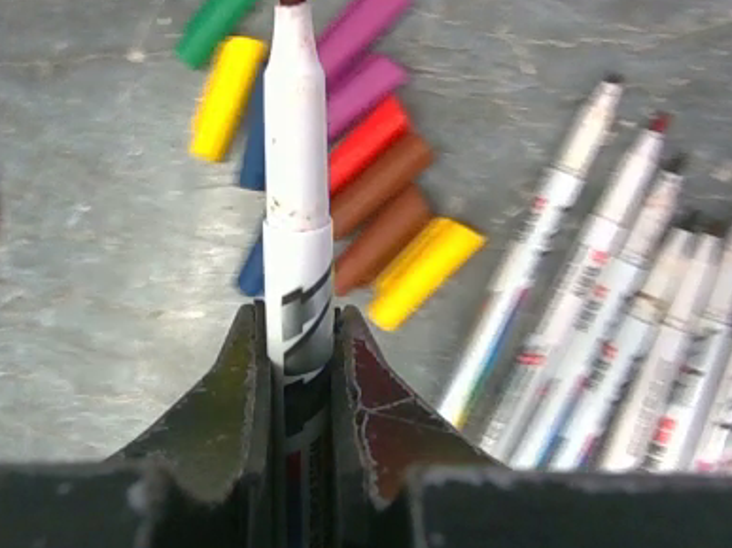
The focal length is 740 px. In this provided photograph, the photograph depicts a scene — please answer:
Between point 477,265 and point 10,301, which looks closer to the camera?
point 477,265

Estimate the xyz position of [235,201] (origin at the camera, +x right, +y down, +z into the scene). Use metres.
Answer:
(-0.044, -0.024, 0.244)

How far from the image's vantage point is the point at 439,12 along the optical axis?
229 millimetres

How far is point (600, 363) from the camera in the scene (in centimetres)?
22.6

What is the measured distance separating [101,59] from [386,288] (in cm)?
12.5

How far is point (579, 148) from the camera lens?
0.222 meters

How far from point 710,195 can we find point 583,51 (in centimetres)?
5.7

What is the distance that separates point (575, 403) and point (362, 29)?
0.131m

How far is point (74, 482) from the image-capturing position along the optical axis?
3.4cm

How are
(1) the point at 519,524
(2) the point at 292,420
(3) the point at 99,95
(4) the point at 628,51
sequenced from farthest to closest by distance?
(3) the point at 99,95, (4) the point at 628,51, (2) the point at 292,420, (1) the point at 519,524

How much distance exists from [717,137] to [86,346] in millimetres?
217

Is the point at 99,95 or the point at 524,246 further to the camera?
the point at 99,95

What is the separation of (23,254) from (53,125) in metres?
0.047

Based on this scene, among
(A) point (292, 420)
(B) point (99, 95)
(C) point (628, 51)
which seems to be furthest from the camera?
(B) point (99, 95)

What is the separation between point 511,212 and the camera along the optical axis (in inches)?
9.18

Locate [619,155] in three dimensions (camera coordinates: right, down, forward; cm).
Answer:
(7.6, -3.6, 22.6)

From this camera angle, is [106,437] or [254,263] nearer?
[254,263]

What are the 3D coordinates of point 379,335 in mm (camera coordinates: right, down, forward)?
(4, 20, 243)

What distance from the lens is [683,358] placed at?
0.222 m

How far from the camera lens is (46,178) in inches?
9.95

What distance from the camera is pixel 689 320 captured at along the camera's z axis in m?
0.221

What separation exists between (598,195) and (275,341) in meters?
0.151

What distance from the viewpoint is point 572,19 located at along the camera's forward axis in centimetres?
22.5
